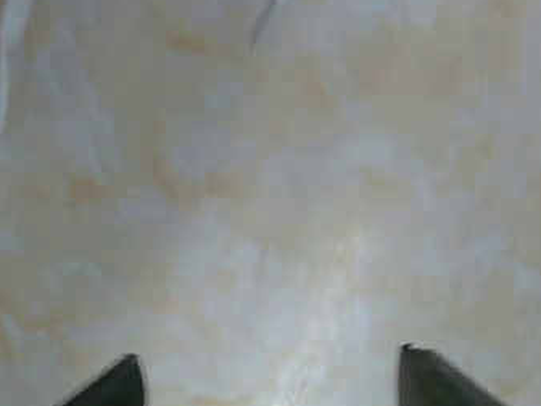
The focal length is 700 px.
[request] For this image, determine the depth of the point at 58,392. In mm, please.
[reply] About 300 mm
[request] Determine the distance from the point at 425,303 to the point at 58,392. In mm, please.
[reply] About 175 mm
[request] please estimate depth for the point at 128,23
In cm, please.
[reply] About 27.9 cm
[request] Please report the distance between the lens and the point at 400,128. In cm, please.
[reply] About 31.3 cm
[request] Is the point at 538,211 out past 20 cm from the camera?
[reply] Yes
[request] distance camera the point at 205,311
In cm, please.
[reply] About 30.8 cm
